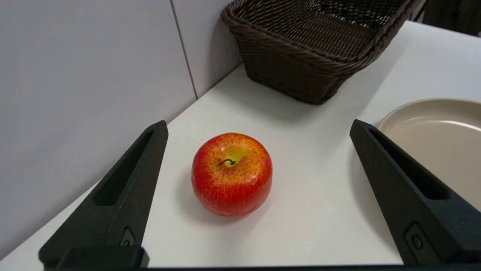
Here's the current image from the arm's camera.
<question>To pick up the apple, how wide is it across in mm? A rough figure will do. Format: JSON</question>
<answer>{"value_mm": 77}</answer>
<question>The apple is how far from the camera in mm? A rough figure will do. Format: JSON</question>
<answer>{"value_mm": 221}</answer>
